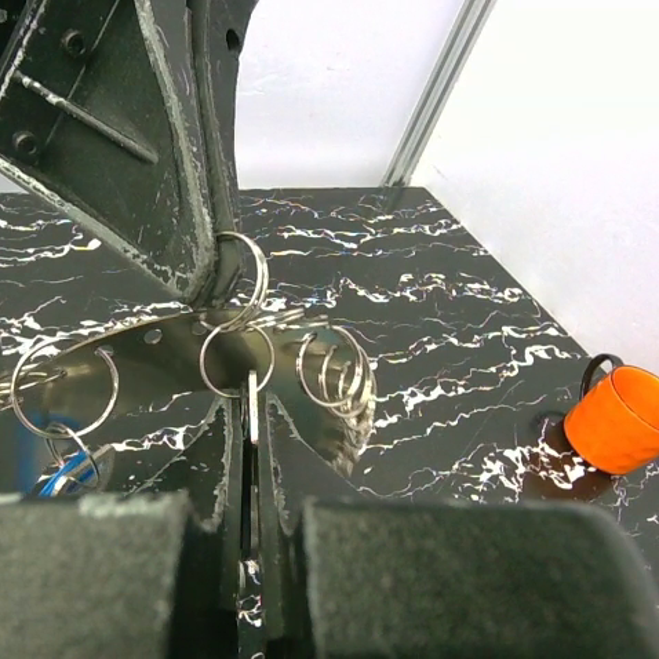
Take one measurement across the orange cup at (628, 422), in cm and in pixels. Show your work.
Physical span ~ 11.3 cm
Opposite edges: (606, 472), (651, 374)
Span in the image = sqrt((651 - 606)**2 + (472 - 374)**2) = 108 px
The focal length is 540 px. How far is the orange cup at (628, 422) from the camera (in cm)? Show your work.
Depth = focal length * physical span / span in the image = 540 * 11.3 / 108 = 56.5 cm
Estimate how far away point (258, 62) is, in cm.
72.0
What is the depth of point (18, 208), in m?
0.64
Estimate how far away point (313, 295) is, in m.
0.66
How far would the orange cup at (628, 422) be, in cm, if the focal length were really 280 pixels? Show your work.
Depth = focal length * physical span / span in the image = 280 * 11.3 / 108 = 29.3 cm
